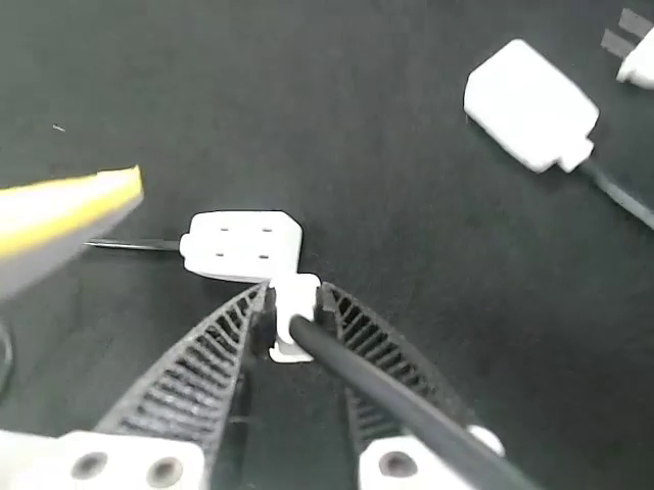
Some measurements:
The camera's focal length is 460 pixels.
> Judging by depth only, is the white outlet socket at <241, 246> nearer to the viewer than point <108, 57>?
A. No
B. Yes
B
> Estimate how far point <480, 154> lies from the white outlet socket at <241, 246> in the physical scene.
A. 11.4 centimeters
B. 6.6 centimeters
A
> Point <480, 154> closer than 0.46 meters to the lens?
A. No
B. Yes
B
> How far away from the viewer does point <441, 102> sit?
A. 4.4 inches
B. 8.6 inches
B
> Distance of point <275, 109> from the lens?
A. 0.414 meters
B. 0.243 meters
B
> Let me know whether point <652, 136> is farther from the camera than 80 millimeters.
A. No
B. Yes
B
